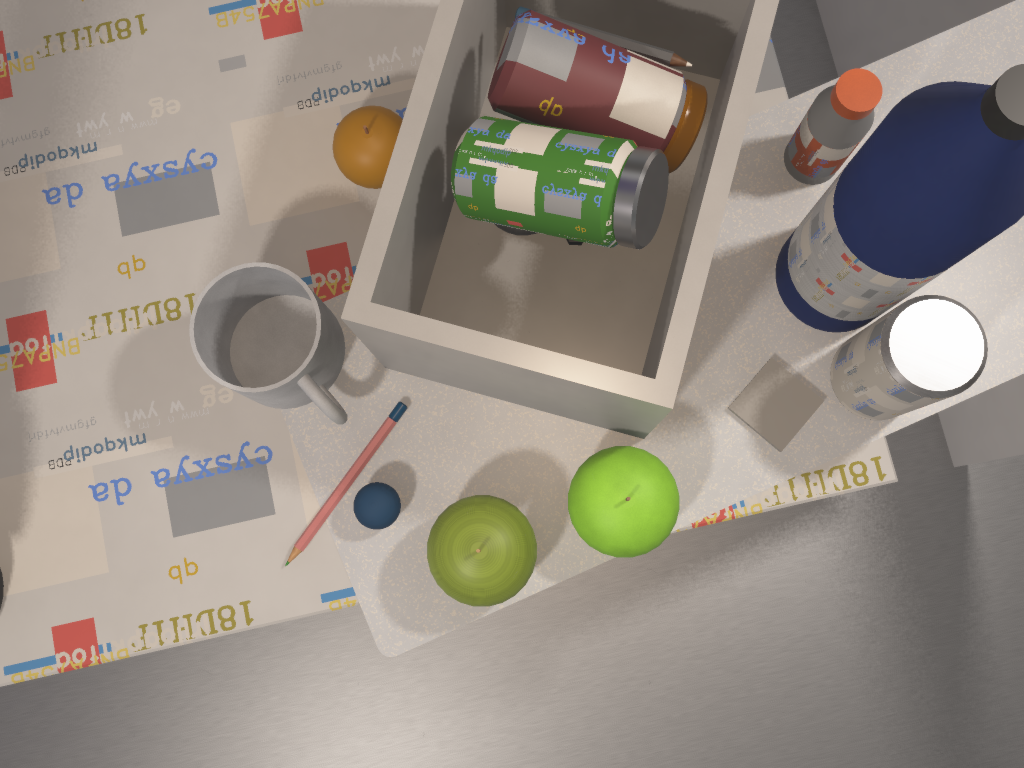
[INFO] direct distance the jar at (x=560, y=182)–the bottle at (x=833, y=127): 21.8 cm
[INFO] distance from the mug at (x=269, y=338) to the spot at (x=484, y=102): 24.6 cm
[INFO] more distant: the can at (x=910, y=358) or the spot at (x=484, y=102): the spot at (x=484, y=102)
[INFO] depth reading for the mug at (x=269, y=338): 76.6 cm
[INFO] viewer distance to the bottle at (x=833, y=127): 68.6 cm
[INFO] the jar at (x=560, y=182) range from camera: 59.3 cm
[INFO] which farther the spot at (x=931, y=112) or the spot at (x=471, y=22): the spot at (x=471, y=22)
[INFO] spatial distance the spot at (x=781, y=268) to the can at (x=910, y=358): 14.3 cm
